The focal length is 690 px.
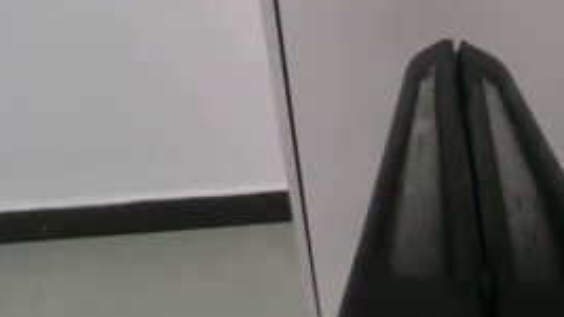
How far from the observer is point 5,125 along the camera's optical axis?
1.058m

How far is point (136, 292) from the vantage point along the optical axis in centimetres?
117.0

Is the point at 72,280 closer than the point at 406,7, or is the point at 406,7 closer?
the point at 406,7

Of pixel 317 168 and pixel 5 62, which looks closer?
pixel 317 168

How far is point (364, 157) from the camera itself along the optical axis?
0.645m

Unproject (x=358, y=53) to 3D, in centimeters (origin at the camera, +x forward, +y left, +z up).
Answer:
(55.0, -6.1, 8.4)

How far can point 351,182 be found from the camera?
26.53 inches

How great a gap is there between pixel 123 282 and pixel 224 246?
165 mm

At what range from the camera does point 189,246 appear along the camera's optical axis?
120.6cm

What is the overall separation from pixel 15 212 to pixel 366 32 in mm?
834

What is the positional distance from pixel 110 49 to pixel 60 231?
401mm

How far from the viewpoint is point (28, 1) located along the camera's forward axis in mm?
895

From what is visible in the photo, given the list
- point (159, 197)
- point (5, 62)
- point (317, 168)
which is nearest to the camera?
point (317, 168)

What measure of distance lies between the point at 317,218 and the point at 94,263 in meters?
0.604

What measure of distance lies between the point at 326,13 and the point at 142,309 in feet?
2.492

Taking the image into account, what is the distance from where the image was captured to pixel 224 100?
1.019 m

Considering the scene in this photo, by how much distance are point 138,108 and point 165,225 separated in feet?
0.855

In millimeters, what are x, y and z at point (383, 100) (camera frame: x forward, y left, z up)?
(590, -87, 50)

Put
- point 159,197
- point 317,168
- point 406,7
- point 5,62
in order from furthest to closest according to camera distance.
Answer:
1. point 159,197
2. point 5,62
3. point 317,168
4. point 406,7

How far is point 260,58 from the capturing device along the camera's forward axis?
3.127 ft

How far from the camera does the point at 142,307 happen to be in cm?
115.4

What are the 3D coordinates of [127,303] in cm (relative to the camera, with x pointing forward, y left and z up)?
(115.9, 23.4, -22.3)
